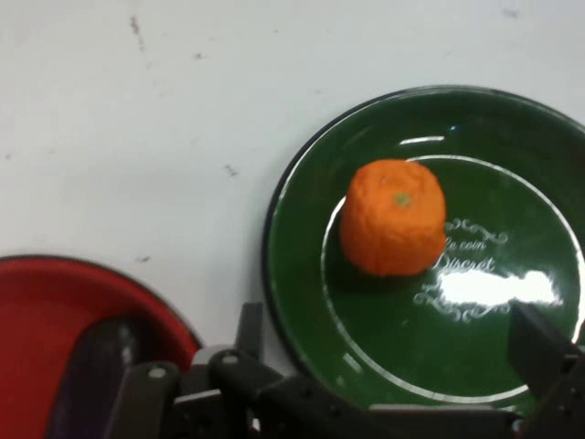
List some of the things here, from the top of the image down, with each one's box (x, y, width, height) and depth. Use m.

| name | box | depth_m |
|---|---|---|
| green plate | [263, 87, 322, 326] | 0.353 |
| orange toy fruit | [340, 159, 106, 117] | 0.294 |
| red bowl | [0, 256, 199, 183] | 0.314 |
| dark purple eggplant | [45, 316, 110, 123] | 0.267 |

